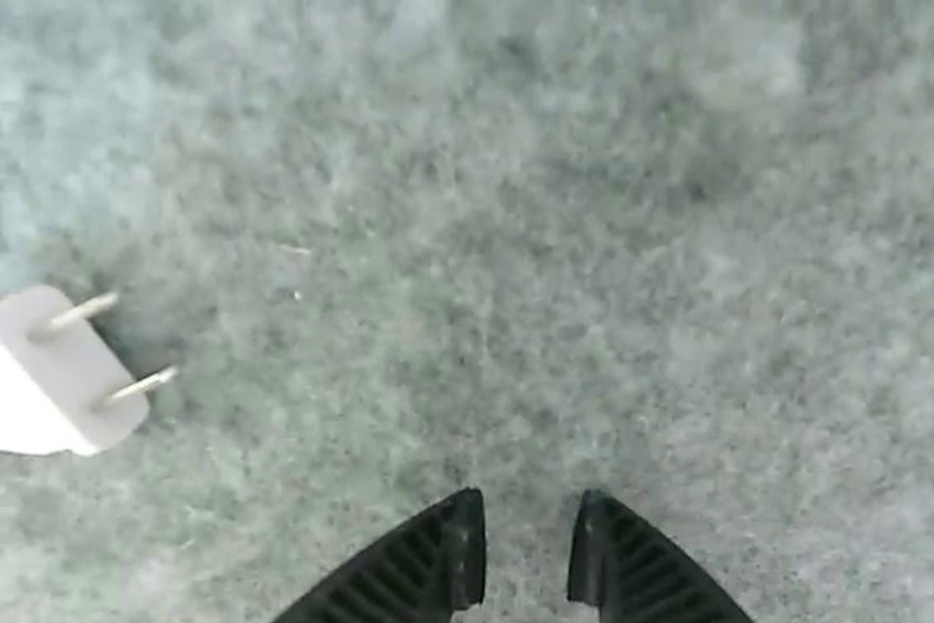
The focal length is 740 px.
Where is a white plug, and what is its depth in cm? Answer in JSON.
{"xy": [71, 397], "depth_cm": 10.7}
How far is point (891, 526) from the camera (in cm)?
12.6
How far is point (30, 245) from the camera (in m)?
0.111
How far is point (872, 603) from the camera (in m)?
0.131
